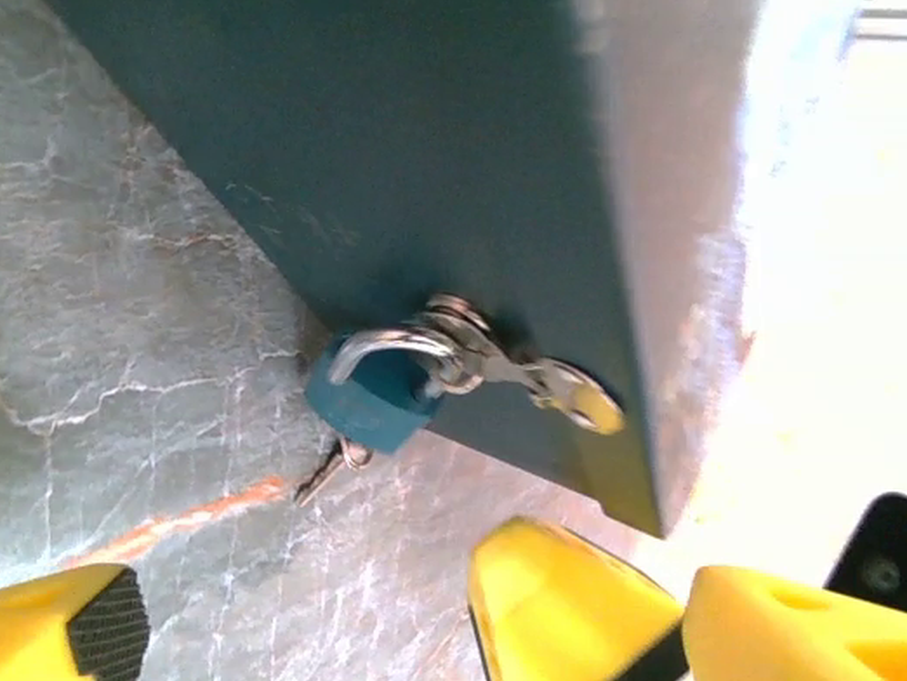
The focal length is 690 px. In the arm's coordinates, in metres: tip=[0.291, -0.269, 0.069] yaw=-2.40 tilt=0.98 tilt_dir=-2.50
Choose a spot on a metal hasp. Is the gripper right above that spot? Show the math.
Metal hasp: at (504, 370)
Spot straight below the gripper: (149, 453)
Gap right in the image ≈ 0.032 m
Gap up in the image ≈ 0.018 m
Image right, in the arm's axes = (cos(yaw), sin(yaw)) = (cos(-2.40), sin(-2.40)) = (-0.737, -0.675)
Image up, in the arm's axes = (-sin(yaw), cos(yaw)) = (0.675, -0.737)
Move = gap right × image right + gap up × image up = 0.032 × (-0.737, -0.675) + 0.018 × (0.675, -0.737) = (-0.011, -0.035) m
Goal = tip + move = (0.291, -0.269) + (-0.011, -0.035) = (0.280, -0.304) m
Distance to move = √((-0.011)² + (-0.035)²) = 0.037 m
Lined up (within 0.02 m)? 0.037 ≥ 0.02, so no
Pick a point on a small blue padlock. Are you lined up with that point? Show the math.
Small blue padlock: at (374, 396)
Spot straight below the gripper: (149, 453)
Gap right in the image ≈ 0.029 m
Gap up in the image ≈ 0.006 m
Image right, in the arm's axes = (cos(yaw), sin(yaw)) = (cos(-2.40), sin(-2.40)) = (-0.737, -0.675)
Image up, in the arm's axes = (-sin(yaw), cos(yaw)) = (0.675, -0.737)
Move = gap right × image right + gap up × image up = 0.029 × (-0.737, -0.675) + 0.006 × (0.675, -0.737) = (-0.017, -0.024) m
Goal = tip + move = (0.291, -0.269) + (-0.017, -0.024) = (0.274, -0.293) m
Distance to move = √((-0.017)² + (-0.024)²) = 0.029 m
Lined up (within 0.02 m)? 0.029 ≥ 0.02, so no
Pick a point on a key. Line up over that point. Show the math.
Key: at (327, 475)
Spot straight below the gripper: (149, 453)
Gap right in the image ≈ 0.043 m
Gap up in the image ≈ -0.036 m
Image right, in the arm's axes = (cos(yaw), sin(yaw)) = (cos(-2.40), sin(-2.40)) = (-0.737, -0.675)
Image up, in the arm's axes = (-sin(yaw), cos(yaw)) = (0.675, -0.737)
Move = gap right × image right + gap up × image up = 0.043 × (-0.737, -0.675) + (-0.036) × (0.675, -0.737) = (-0.056, -0.002) m
Goal = tip + move = (0.291, -0.269) + (-0.056, -0.002) = (0.235, -0.271) m
Distance to move = √((-0.056)² + (-0.002)²) = 0.056 m
Lined up before the move (within 0.02 m)? 0.056 ≥ 0.02, so no
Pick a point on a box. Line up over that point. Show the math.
Box: at (377, 119)
Spot straight below the gripper: (149, 453)
Gap right in the image ≈ 0.006 m
Gap up in the image ≈ 0.062 m
Image right, in the arm's axes = (cos(yaw), sin(yaw)) = (cos(-2.40), sin(-2.40)) = (-0.737, -0.675)
Image up, in the arm's axes = (-sin(yaw), cos(yaw)) = (0.675, -0.737)
Move = gap right × image right + gap up × image up = 0.006 × (-0.737, -0.675) + 0.062 × (0.675, -0.737) = (0.037, -0.050) m
Goal = tip + move = (0.291, -0.269) + (0.037, -0.050) = (0.328, -0.319) m
Distance to move = √(0.037² + (-0.050)²) = 0.062 m
Lined up before the move (within 0.02 m)? 0.062 ≥ 0.02, so no
